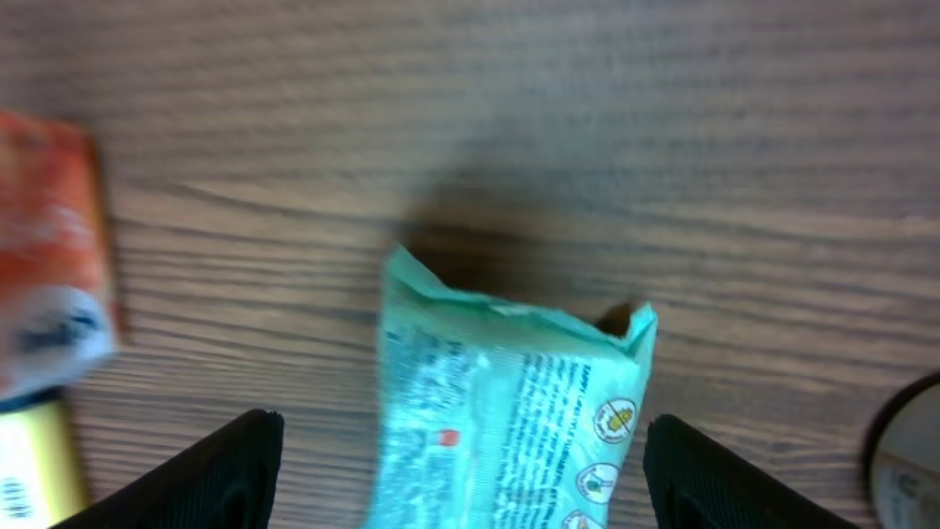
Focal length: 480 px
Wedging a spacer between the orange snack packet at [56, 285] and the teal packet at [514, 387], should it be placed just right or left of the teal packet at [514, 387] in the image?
left
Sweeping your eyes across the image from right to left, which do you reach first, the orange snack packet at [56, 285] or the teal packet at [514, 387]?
the teal packet
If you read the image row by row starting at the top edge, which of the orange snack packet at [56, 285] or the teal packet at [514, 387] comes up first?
the orange snack packet
